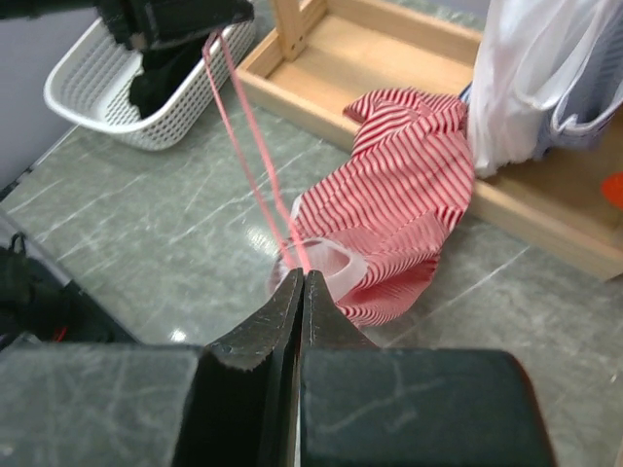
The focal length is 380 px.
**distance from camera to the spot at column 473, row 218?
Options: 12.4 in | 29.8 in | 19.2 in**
19.2 in

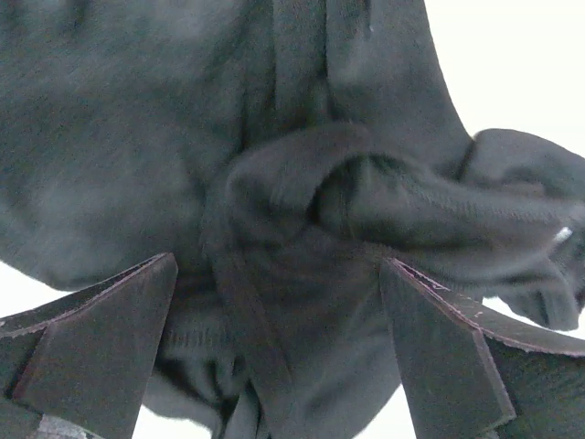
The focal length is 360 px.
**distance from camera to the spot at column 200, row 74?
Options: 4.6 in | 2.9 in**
4.6 in

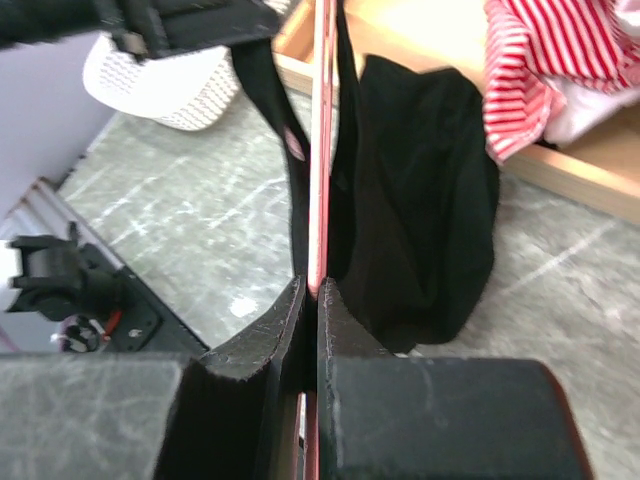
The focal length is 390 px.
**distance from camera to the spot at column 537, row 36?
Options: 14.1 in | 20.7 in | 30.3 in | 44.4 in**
14.1 in

